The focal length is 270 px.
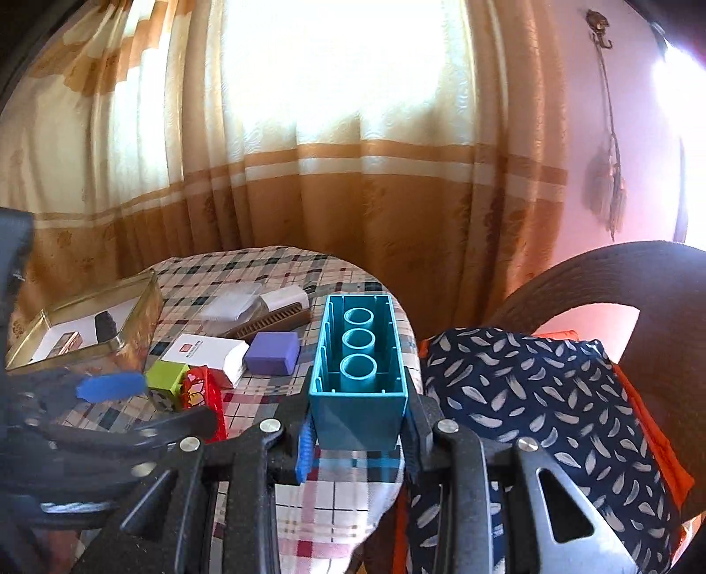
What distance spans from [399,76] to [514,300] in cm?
45.2

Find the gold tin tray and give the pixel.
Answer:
[132,304]

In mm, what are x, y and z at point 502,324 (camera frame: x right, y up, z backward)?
(223, -30, -370)

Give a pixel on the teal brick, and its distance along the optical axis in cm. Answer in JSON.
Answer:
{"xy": [358, 374], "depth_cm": 9.9}

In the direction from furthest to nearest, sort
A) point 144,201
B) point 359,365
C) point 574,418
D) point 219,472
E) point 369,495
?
point 144,201 > point 574,418 > point 369,495 > point 359,365 > point 219,472

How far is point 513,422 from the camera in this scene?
0.707ft

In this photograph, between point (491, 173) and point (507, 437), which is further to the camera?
point (491, 173)

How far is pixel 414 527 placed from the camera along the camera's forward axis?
6.59 inches

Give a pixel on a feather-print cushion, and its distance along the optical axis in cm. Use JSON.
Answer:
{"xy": [530, 397], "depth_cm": 23.6}

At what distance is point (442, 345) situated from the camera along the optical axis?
1.134 ft

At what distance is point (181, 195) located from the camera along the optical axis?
2.230ft

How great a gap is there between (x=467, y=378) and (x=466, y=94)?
1.391ft

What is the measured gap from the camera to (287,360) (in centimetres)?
20.9

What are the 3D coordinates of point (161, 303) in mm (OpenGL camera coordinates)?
(-286, 2, -324)

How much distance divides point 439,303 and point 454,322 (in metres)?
0.054

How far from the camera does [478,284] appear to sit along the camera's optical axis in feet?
1.439

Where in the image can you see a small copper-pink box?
[65, 342]

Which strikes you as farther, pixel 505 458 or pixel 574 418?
pixel 574 418

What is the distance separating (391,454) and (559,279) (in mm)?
381

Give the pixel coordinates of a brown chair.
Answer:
(653, 283)

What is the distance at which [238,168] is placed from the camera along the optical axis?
56.9 cm

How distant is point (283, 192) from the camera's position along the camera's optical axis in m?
0.584
